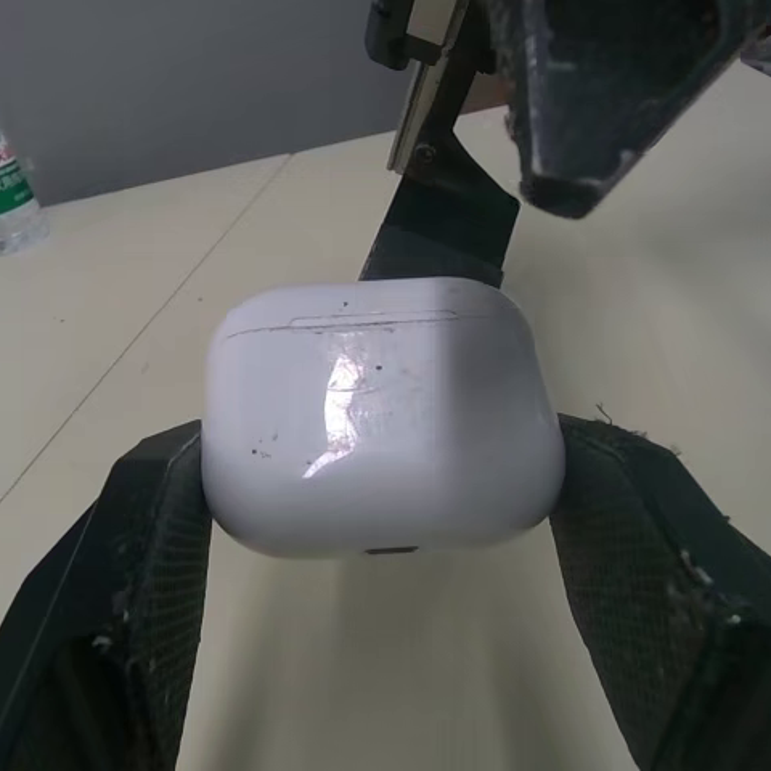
Do you know how wide the case located at (387, 426) is? No need to be exact. Tell me briefly.
It measures about 49 mm.
How far is the case located at (387, 426) from me, looking through this camera? No need to be exact. Tell me briefly.
Looks like 81 mm.
